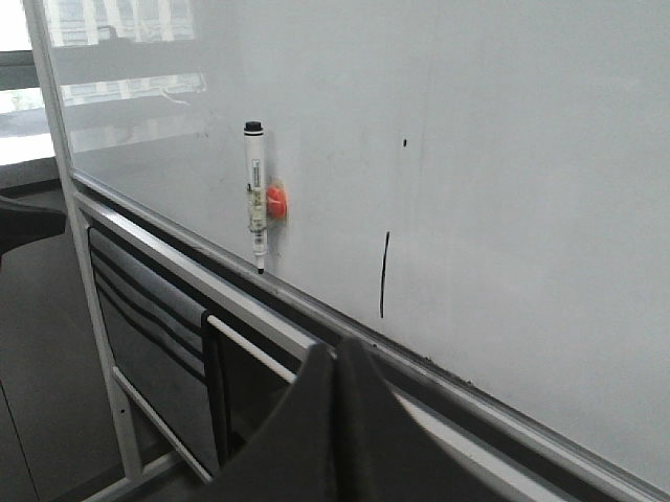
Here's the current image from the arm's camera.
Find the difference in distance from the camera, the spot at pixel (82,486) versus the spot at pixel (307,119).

About 75.7 centimeters

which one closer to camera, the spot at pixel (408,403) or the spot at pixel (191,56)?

The spot at pixel (408,403)

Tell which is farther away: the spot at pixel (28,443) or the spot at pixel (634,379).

The spot at pixel (28,443)

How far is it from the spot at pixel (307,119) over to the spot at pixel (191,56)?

About 17.5 centimeters

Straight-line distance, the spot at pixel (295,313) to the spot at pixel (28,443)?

About 87.2 centimeters

